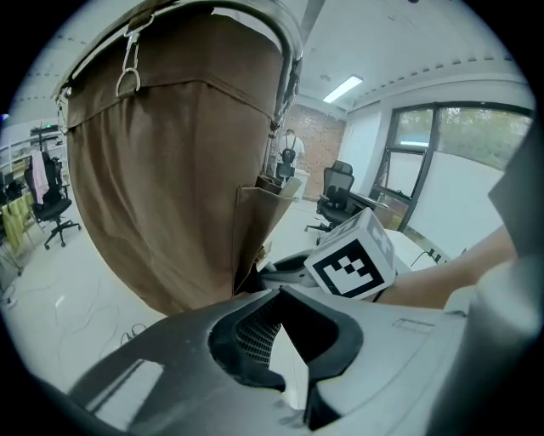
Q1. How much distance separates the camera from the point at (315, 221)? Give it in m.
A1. 2.28m.

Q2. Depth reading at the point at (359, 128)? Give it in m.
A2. 2.21m.

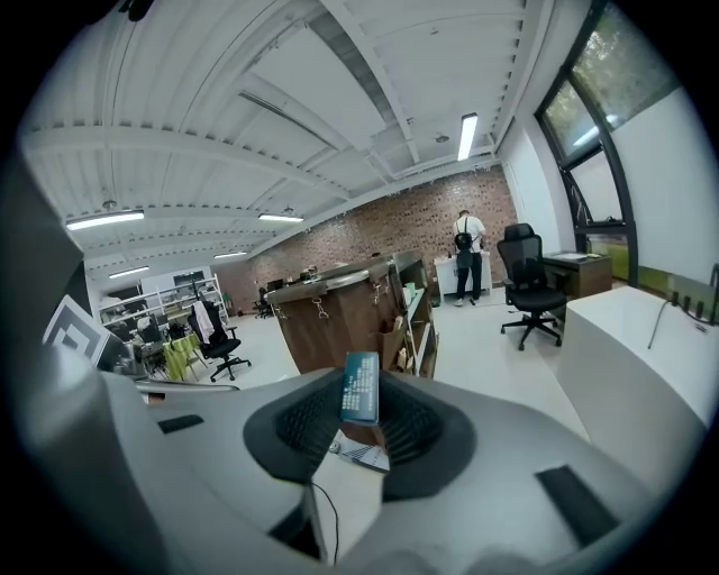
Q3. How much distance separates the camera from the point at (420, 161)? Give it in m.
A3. 2.73m.

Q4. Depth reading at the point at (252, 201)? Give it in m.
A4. 3.07m.

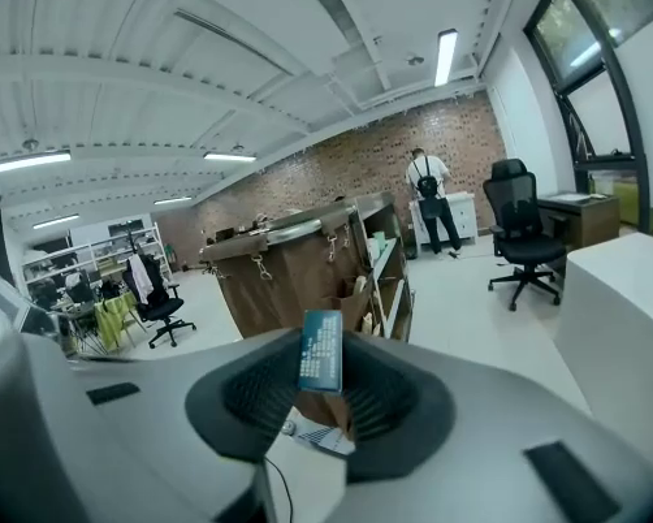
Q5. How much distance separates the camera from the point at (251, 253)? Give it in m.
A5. 0.38m.

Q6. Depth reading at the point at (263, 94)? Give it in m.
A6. 2.06m.

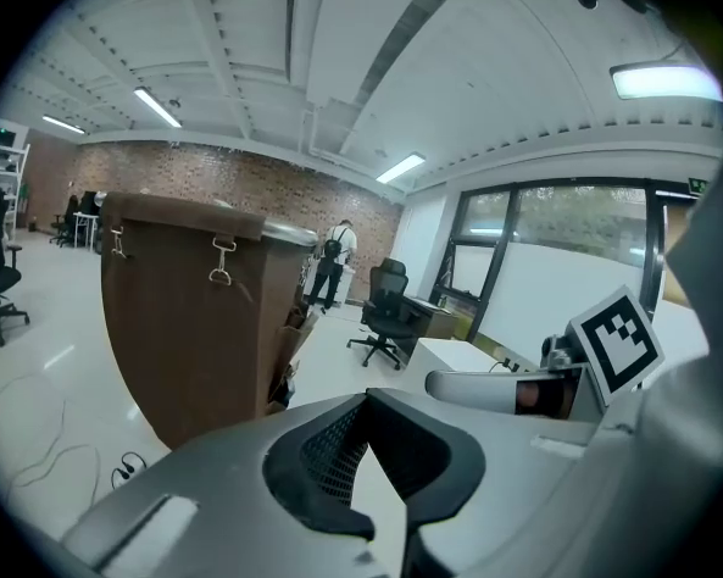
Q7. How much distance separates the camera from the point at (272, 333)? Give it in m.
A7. 0.28m.

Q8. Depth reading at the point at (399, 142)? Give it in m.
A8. 2.28m.

